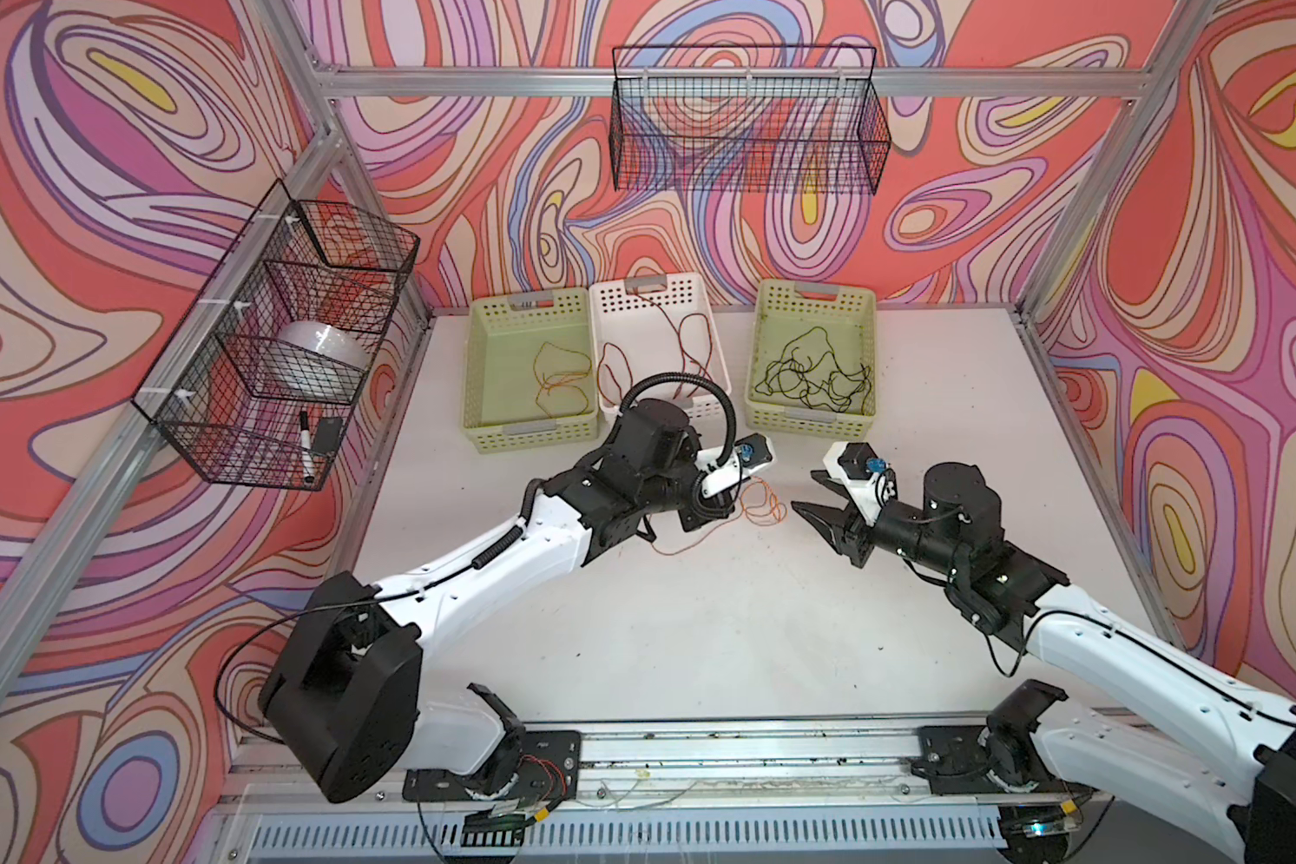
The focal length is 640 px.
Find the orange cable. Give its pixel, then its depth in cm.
(564, 385), 109.7 cm
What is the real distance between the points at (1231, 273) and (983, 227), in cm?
41.4
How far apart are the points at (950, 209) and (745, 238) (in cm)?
37.0
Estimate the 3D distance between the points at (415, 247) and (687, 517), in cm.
53.0
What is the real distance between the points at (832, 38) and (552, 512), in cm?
77.7
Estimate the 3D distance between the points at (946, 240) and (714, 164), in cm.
46.3
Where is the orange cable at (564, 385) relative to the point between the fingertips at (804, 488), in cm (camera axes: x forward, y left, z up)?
31.5, 36.1, 11.9
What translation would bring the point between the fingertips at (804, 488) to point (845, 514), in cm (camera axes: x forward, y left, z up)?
-8.2, -3.1, -1.4
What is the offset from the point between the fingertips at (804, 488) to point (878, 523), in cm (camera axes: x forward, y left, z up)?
-8.7, -6.6, -2.2
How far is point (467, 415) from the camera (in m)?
0.984
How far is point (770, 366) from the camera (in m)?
1.137
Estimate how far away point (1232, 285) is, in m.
0.802
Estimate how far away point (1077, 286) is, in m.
1.143
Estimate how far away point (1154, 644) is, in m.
0.510
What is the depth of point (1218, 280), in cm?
82.6
